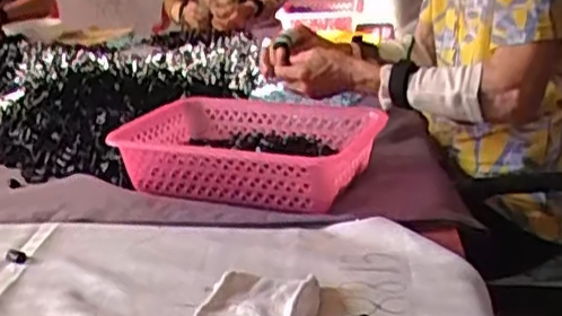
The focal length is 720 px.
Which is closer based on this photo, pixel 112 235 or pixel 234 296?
pixel 234 296

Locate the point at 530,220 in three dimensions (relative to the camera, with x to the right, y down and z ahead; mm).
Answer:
(280, 70, 814)

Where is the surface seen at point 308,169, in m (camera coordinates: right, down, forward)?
(0.027, 0.012, 0.708)

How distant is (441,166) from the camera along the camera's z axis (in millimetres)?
812

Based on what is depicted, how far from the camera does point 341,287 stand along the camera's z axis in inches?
24.45

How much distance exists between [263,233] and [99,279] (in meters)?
0.165

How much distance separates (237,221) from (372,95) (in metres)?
0.212

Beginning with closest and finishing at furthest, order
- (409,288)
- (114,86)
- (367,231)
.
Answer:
(409,288), (367,231), (114,86)

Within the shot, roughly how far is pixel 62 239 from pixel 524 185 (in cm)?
48.8

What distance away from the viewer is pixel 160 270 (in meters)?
0.676

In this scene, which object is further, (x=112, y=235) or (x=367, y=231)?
(x=112, y=235)

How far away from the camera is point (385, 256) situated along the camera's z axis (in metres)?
0.651

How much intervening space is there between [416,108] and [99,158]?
0.390 m

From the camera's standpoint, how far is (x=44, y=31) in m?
1.641

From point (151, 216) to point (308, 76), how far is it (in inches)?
10.00

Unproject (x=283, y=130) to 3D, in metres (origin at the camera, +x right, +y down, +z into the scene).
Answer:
(0.003, -0.033, 0.864)

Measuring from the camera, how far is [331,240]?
693 millimetres

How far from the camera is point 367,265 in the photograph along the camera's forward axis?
64.7 centimetres

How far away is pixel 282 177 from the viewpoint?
2.386 feet

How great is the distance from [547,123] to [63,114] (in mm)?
621

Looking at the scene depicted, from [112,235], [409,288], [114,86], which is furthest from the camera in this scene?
[114,86]

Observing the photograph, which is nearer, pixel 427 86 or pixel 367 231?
pixel 367 231

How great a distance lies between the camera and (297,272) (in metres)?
0.660
